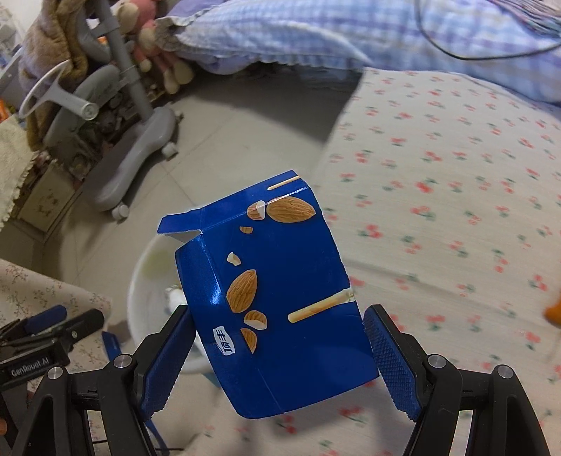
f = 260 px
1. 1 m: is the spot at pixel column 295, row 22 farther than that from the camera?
No
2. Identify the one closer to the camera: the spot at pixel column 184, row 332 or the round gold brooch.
I can't answer that: there isn't a round gold brooch in the photo.
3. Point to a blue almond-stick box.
column 276, row 290
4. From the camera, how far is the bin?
0.301 m
